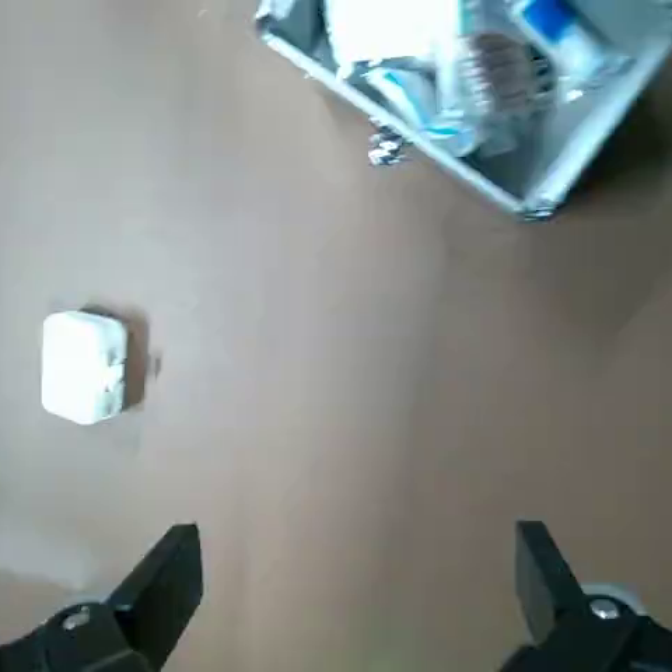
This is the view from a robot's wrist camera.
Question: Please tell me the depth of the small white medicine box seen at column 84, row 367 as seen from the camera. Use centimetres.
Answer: I'd say 55.0 centimetres.

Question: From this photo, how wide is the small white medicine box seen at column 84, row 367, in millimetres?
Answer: Something like 79 millimetres.

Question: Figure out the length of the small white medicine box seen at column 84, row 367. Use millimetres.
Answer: I make the small white medicine box seen at column 84, row 367 about 120 millimetres.

